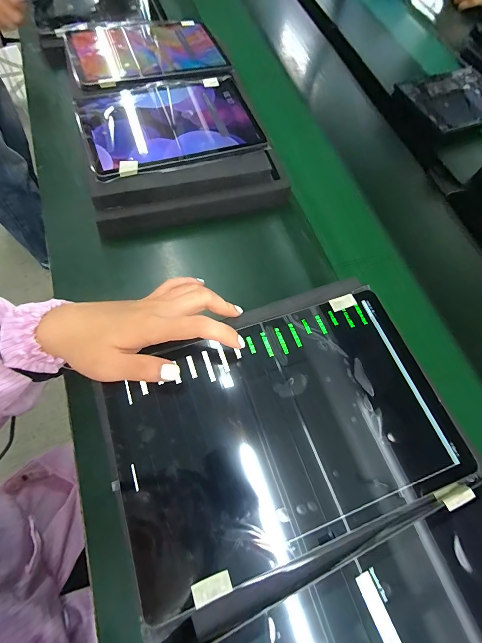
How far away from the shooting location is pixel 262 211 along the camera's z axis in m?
0.484

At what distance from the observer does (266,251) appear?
0.516m

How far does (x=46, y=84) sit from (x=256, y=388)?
69.5 cm

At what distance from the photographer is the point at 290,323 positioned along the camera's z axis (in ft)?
0.886

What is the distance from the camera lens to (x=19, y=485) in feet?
1.472

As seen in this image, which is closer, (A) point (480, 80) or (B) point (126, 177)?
(B) point (126, 177)

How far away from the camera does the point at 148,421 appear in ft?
0.756

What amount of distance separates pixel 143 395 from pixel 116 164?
33.3 centimetres

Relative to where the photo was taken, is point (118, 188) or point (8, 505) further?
point (118, 188)

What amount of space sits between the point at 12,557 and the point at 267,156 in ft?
1.767

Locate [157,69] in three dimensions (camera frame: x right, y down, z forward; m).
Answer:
(-0.138, -0.414, 0.497)

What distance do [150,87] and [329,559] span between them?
0.633 meters

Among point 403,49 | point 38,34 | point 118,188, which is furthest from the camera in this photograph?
point 403,49

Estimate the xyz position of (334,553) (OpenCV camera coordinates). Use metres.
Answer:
(0.064, 0.158, 0.206)

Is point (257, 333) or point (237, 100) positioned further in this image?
point (237, 100)

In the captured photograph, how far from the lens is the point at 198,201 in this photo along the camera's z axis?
44.6 centimetres

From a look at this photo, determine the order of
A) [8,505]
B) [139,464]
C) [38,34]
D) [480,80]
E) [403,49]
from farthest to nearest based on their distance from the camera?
[403,49] > [480,80] > [38,34] > [8,505] > [139,464]

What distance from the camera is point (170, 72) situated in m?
0.497

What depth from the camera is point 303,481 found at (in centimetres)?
22.0

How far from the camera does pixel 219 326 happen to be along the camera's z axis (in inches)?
8.88

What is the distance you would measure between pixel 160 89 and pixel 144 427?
51.8 cm

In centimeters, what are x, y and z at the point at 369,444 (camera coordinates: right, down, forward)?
(9.8, 9.4, 23.0)

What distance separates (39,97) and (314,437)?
0.735m
